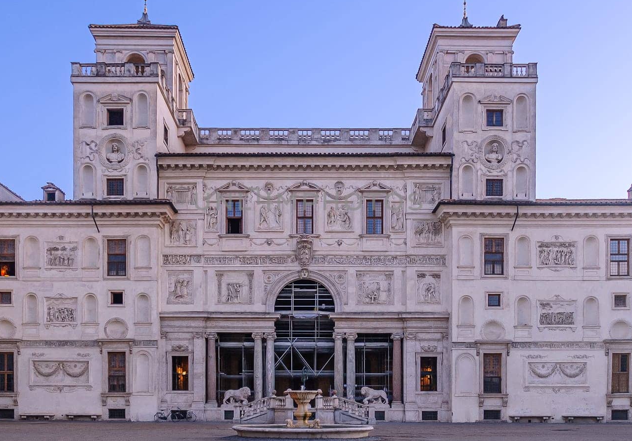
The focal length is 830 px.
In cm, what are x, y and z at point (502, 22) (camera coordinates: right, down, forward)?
(1115, -1188, 4953)

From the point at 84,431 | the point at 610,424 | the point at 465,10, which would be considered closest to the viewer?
the point at 84,431

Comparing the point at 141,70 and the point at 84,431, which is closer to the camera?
the point at 84,431

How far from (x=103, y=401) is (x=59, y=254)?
7.68 metres

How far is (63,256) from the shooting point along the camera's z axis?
41.7 m

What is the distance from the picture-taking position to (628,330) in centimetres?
4136

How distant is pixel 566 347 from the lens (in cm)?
4123

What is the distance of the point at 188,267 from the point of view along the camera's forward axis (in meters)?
42.3

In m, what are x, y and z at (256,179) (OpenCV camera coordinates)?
(-3.08, -2.14, 43.11)

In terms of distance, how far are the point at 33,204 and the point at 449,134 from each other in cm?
2171

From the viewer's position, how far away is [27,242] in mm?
41724

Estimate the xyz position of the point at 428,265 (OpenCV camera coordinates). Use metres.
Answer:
(5.72, 2.32, 42.52)

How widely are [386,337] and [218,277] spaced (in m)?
9.18

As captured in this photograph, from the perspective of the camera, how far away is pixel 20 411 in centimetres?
4041

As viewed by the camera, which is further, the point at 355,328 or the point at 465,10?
the point at 465,10

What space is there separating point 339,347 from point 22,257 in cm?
1658

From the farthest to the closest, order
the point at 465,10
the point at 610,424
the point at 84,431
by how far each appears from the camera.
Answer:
the point at 465,10 → the point at 610,424 → the point at 84,431

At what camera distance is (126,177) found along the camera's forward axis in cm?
4235

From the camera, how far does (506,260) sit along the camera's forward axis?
41646mm

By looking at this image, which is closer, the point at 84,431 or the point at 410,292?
the point at 84,431

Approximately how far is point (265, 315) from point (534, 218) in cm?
1439

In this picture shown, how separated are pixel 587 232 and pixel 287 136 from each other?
17679 mm

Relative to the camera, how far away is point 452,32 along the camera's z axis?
4879 cm
